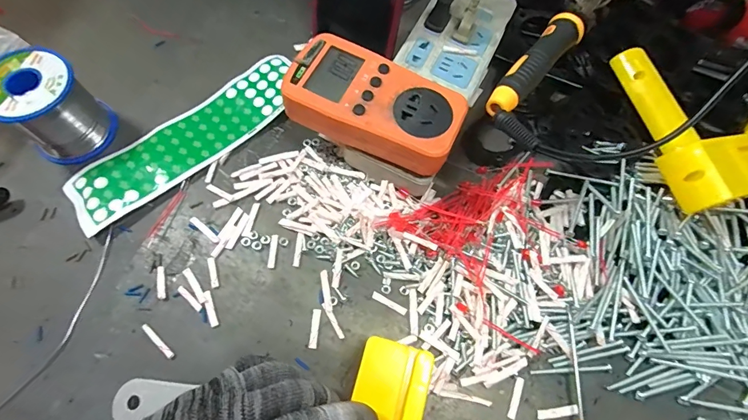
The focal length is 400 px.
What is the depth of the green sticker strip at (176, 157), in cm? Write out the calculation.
Opposite edges: (68, 199), (290, 63)
True size ≈ 22.5 cm
Size in the image = sqrt((290 - 68)^2 + (199 - 63)^2) = 260 px
Depth = focal length * true size / size in the image = 400 * 22.5 / 260 = 34.6 cm
